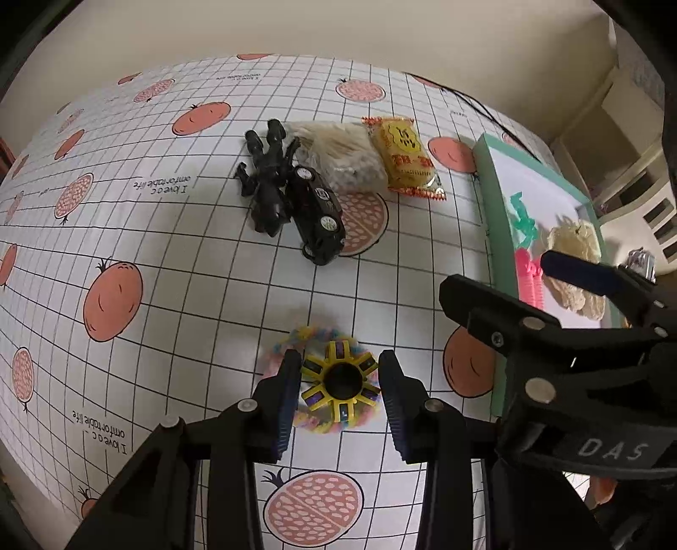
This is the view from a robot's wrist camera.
Guess how far point 136,401 is from the lens. I need it in meters. Roughly is fine. Just the number. Answer: 0.13
distance from camera to point 514,282, in meters? Roughly is fine. Just the number. Answer: 0.17
In terms of distance from the camera, does point 409,362 exceed point 191,100? Write 1 for yes and 0 for no. Answer: 0
Work out how far point 145,169 is from the camera's viewpoint. I need it in meters. Roughly is fine. Just the number. Answer: 0.19
Depth estimate for point 287,160, please. I need it in meters. Roughly is fine. Just the number. Answer: 0.17
